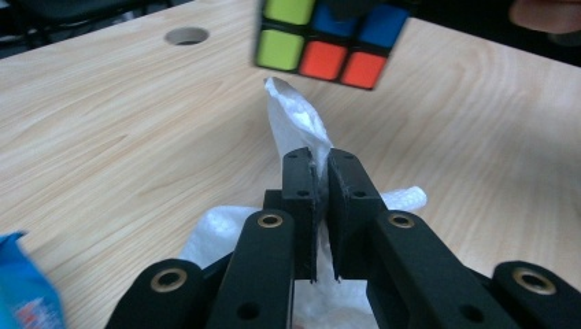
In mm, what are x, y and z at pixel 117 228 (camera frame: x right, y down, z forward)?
(-100, 36, 170)

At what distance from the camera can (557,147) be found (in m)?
0.23

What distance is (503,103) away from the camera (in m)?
0.27

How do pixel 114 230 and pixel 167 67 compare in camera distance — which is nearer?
pixel 114 230

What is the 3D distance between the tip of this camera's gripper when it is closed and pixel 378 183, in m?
0.10

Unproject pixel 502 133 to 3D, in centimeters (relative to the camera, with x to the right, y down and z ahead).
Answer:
(17.3, -2.6, 24.2)

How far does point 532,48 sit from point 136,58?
0.48 meters

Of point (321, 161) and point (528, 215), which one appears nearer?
point (321, 161)

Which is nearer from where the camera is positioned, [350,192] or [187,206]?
[350,192]

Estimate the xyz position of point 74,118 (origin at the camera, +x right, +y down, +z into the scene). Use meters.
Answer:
(-0.171, -0.037, 0.234)

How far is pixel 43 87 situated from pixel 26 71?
0.04m

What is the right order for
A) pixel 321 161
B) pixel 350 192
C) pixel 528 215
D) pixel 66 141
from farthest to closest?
pixel 66 141 > pixel 528 215 > pixel 321 161 > pixel 350 192

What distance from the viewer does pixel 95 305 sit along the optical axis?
142 mm

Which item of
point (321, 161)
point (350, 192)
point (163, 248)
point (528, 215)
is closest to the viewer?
point (350, 192)

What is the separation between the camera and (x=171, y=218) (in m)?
0.18

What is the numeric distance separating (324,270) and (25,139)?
245 millimetres

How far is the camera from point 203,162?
0.682 feet

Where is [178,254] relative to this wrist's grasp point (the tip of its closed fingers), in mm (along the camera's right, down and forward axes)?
(-70, 41, 47)

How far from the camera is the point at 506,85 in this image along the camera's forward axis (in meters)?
0.29

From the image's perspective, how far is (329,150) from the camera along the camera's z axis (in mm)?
105

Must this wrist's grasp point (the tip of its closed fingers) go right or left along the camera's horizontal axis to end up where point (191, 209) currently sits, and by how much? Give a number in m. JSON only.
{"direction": "left", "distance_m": 0.070}

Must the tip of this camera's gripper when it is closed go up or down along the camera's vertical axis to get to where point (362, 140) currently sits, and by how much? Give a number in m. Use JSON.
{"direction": "up", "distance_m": 0.026}

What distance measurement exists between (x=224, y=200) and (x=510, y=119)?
0.818 ft

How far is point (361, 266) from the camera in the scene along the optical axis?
0.259 feet

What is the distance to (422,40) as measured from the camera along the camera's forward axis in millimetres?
360

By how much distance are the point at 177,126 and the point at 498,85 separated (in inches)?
12.01

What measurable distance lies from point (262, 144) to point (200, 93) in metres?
0.09
